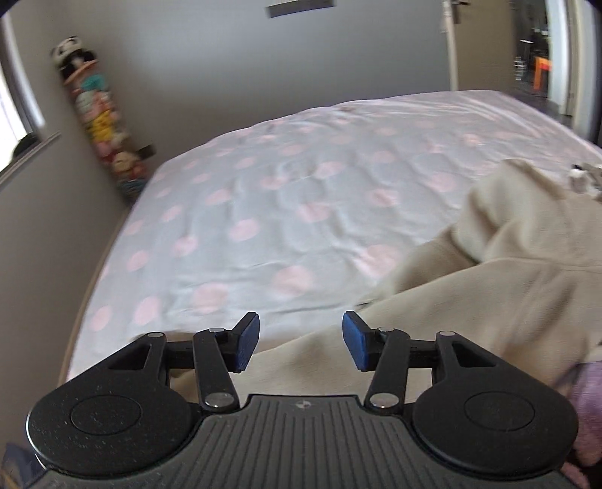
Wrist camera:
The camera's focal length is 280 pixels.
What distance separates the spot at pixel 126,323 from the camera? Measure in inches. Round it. Around 18 inches
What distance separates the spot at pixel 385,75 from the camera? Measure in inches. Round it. Around 63 inches
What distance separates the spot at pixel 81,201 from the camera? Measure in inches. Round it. Around 52 inches
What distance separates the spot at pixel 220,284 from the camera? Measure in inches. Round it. Around 19 inches
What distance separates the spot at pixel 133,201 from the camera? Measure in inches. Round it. Around 69 inches
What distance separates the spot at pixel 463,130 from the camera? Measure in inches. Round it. Around 29 inches
